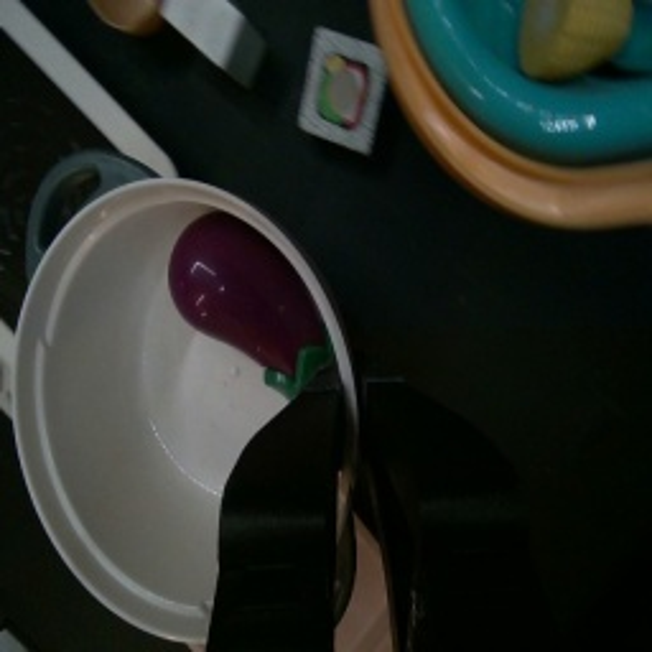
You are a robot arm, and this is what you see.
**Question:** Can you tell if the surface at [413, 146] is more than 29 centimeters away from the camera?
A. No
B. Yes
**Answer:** A

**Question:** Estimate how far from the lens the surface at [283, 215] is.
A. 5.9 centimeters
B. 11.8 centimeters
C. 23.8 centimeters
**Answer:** C

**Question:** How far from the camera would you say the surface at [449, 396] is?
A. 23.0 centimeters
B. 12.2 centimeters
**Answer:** A

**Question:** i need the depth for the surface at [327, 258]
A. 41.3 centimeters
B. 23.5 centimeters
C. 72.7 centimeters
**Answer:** B

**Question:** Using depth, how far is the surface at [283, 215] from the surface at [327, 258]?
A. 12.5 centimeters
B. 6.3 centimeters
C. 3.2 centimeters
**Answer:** C

